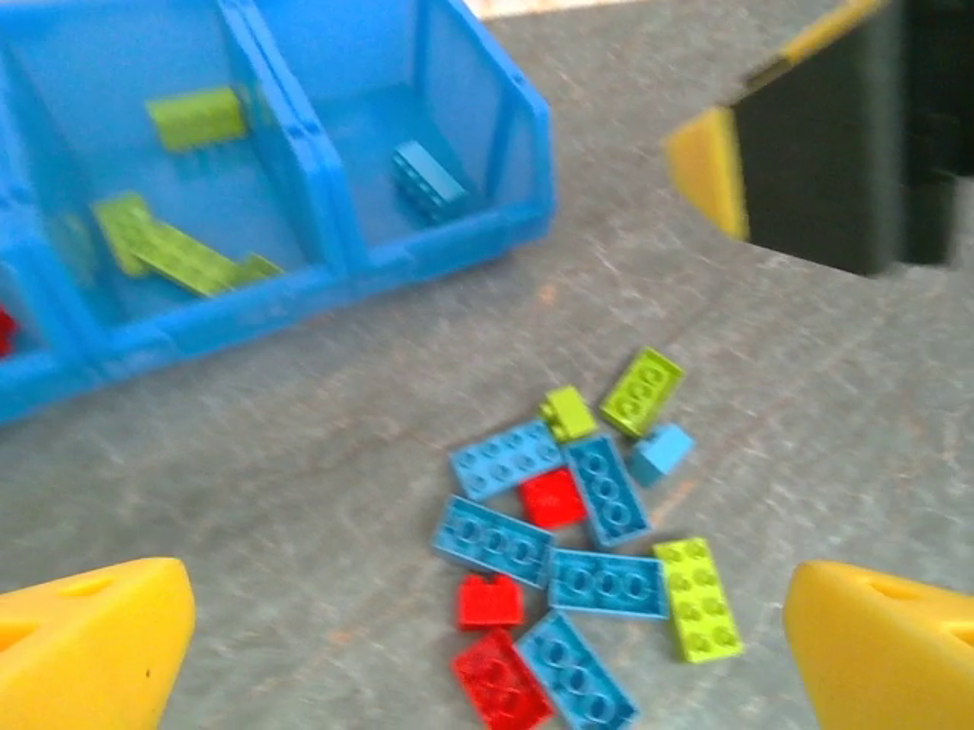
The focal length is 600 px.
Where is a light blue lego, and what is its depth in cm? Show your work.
Pixel: (617, 513)
Opposite edges: (589, 437), (625, 542)
Size in the image = √((625 - 589)² + (542 - 437)²) = 111 px
Actual size ≈ 6.6 cm
Distance = focal length · actual size / size in the image = 600 · 6.6 / 111 = 35.7 cm
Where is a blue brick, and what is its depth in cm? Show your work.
Pixel: (576, 680)
Opposite edges: (553, 698), (600, 661)
Size in the image = √((600 - 553)² + (698 - 661)²) = 60 px
Actual size ≈ 3.0 cm
Distance = focal length · actual size / size in the image = 600 · 3.0 / 60 = 30.0 cm
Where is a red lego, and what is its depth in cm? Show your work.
Pixel: (550, 495)
Opposite edges: (543, 475), (561, 527)
Size in the image = √((561 - 543)² + (527 - 475)²) = 55 px
Actual size ≈ 3.2 cm
Distance = focal length · actual size / size in the image = 600 · 3.2 / 55 = 34.9 cm
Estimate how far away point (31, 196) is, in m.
0.301
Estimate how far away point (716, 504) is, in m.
0.386
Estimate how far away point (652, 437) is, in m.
0.376
